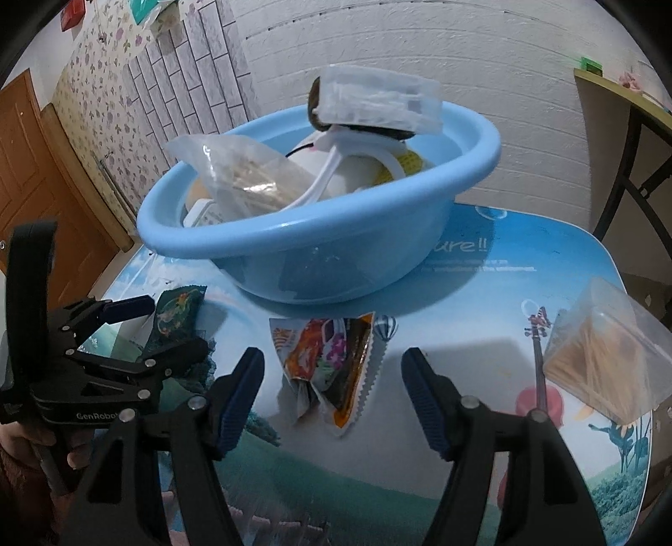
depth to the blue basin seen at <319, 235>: 0.07 m
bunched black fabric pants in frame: nope
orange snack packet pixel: <328, 366>
